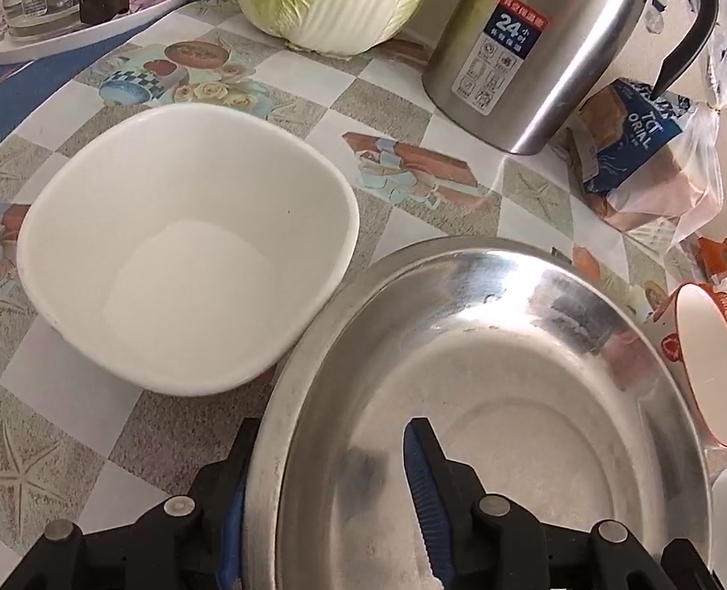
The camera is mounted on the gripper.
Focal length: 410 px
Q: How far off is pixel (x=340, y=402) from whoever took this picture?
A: 134 millimeters.
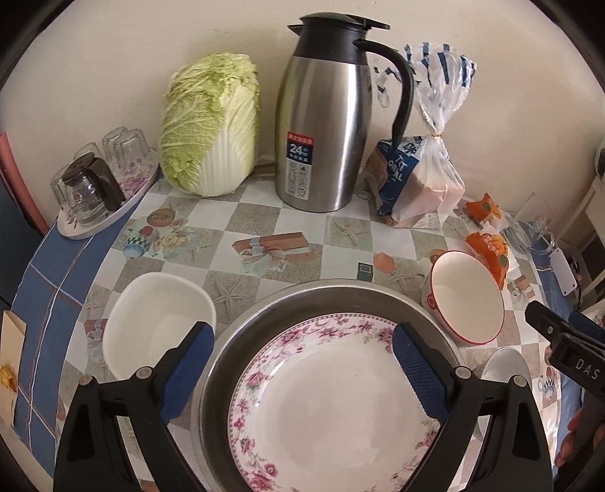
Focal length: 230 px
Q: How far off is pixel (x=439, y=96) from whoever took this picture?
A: 183 millimeters.
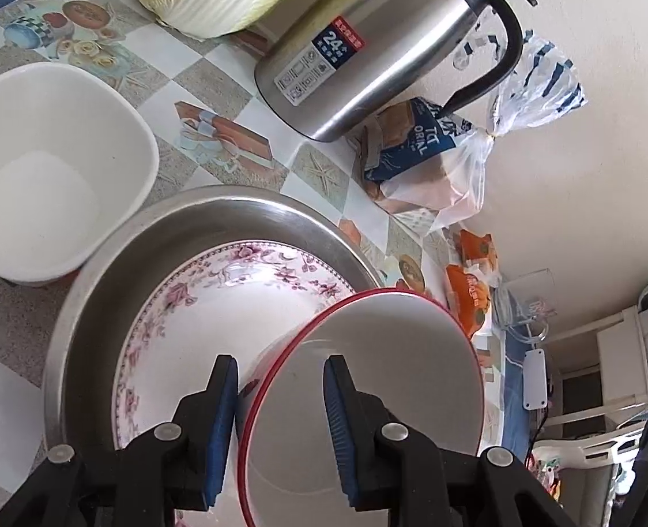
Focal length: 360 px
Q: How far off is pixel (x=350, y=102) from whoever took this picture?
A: 314 millimeters.
